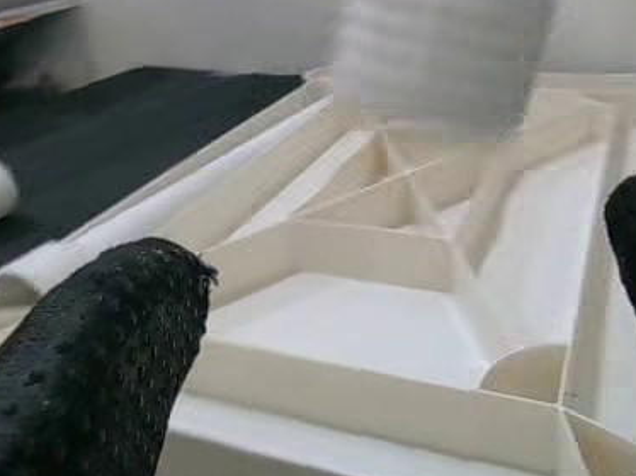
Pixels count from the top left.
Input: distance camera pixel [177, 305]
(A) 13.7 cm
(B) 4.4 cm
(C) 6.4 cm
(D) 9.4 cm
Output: D
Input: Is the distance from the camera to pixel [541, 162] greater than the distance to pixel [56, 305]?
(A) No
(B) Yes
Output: B
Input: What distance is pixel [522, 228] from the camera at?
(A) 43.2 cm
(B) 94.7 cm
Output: A
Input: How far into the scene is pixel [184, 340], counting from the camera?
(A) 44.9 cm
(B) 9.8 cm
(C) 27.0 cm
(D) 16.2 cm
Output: B
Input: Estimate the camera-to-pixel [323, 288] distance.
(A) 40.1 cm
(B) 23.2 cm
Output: A
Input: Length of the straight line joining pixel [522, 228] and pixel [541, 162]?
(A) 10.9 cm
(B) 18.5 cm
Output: A
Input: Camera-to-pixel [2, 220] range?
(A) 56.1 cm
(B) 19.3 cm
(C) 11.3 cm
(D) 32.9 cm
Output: A
